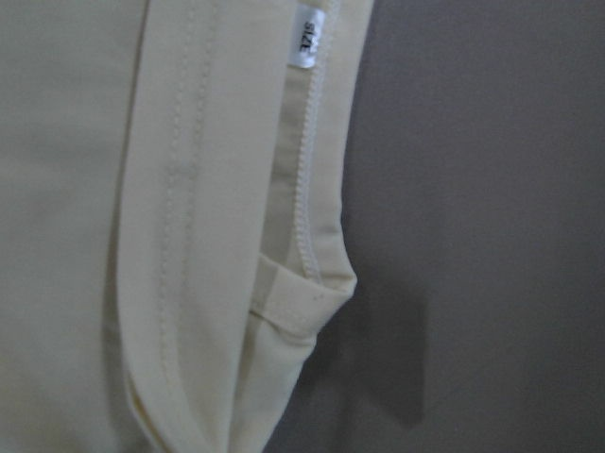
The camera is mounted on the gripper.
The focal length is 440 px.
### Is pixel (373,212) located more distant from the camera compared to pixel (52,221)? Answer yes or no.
Yes

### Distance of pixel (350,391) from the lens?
The camera's distance to pixel (350,391) comes out to 15.9 cm.

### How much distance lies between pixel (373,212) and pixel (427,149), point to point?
The Euclidean distance from pixel (373,212) to pixel (427,149) measures 3.1 cm.

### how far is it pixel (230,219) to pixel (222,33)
The 3D distance between pixel (230,219) and pixel (222,33) comes to 5.8 cm.

